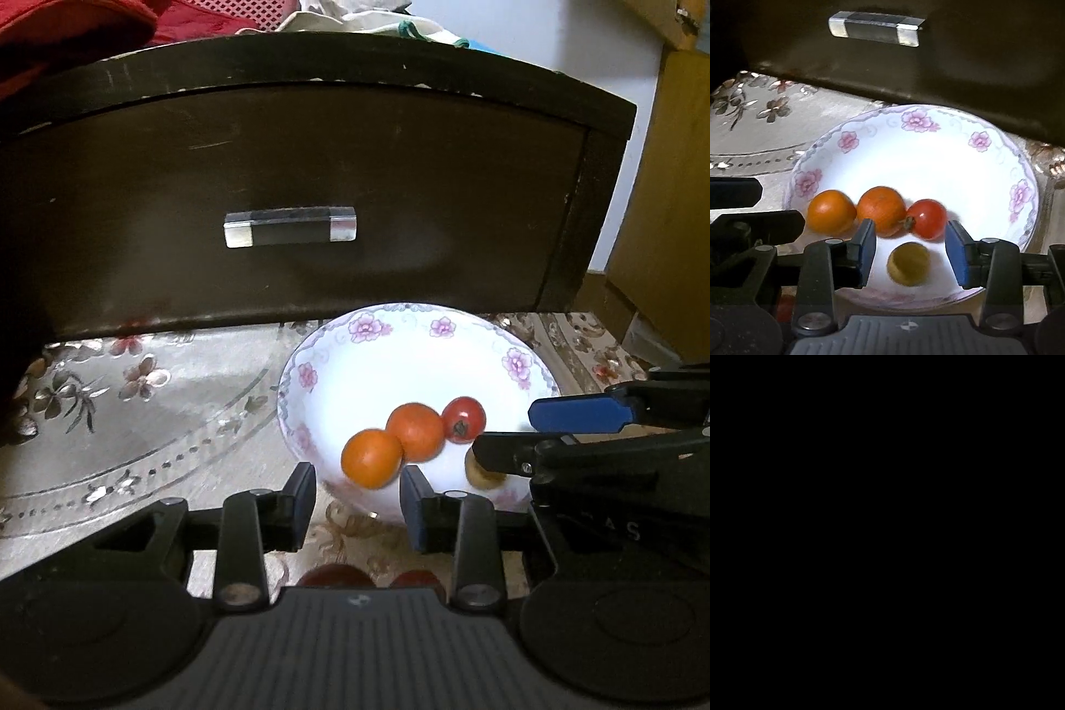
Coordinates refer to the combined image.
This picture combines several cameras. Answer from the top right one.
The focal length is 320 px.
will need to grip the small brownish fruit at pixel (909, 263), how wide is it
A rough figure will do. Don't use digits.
Three centimetres
